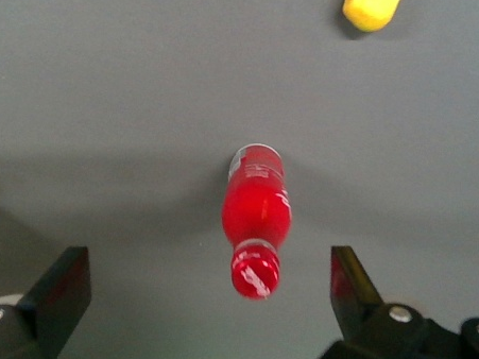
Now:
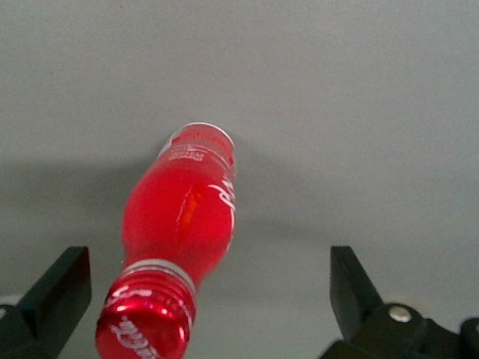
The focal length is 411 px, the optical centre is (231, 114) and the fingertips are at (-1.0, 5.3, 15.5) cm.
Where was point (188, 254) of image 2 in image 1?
[270, 235]
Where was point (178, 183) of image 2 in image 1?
[257, 193]
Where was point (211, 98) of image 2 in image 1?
[264, 126]
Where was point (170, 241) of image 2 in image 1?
[260, 228]
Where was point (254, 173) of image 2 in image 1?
[296, 178]
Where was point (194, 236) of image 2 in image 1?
[271, 224]
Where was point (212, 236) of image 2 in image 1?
[281, 224]
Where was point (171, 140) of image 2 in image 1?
[239, 159]
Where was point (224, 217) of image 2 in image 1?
[286, 213]
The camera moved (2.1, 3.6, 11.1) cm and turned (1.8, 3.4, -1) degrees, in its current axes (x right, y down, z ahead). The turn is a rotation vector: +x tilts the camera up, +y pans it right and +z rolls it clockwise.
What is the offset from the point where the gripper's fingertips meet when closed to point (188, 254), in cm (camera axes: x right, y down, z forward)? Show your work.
Same point in image 1: (270, 235)
Lens distortion: small
Corrected for the turn = (270, 235) rotated by (-1.8, -3.4, 1) degrees = (244, 249)
Shift in x = 244 - 188 = 56 px
Pixels from centre = 244 - 231 = 13 px
Depth = (focal length * move right - pixels from centre * move ahead) / shift = (411 * 2.1 - 13 * 11.1) / 56 = (863.1 - 144.3) / 56 = 718.8 / 56 = 12.8 cm
Right of the camera = (x - centre x) * depth / focal length = (188 - 231) * 12.8 / 411 = -1.3 cm
Down from the camera = (y - centre y) * depth / focal length = (254 - 114) * 12.8 / 411 = 4.4 cm
From the fingertips = (right, down, depth) - fingertips = (-1.3, 4.4, 12.8) - (-1.0, 5.3, 15.5) = (-0.3, -0.9, -2.7) cm
Between the fingers? maybe
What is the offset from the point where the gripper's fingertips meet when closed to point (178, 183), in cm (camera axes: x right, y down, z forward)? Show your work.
Same point in image 1: (257, 193)
Lens distortion: small
Corrected for the turn = (257, 193) rotated by (-1.8, -3.4, 1) degrees = (231, 207)
Shift in x = 231 - 178 = 53 px
Pixels from centre = 231 - 231 = 0 px
Depth = (focal length * move right - pixels from centre * move ahead) / shift = (411 * 2.1 - 0 * 11.1) / 53 = (863.1 - 0) / 53 = 863.1 / 53 = 16.3 cm
Right of the camera = (x - centre x) * depth / focal length = (178 - 231) * 16.3 / 411 = -2.1 cm
Down from the camera = (y - centre y) * depth / focal length = (183 - 114) * 16.3 / 411 = 2.7 cm
From the fingertips = (right, down, depth) - fingertips = (-2.1, 2.7, 16.3) - (-1.0, 5.3, 15.5) = (-1.1, -2.6, 0.8) cm
Between the fingers? no
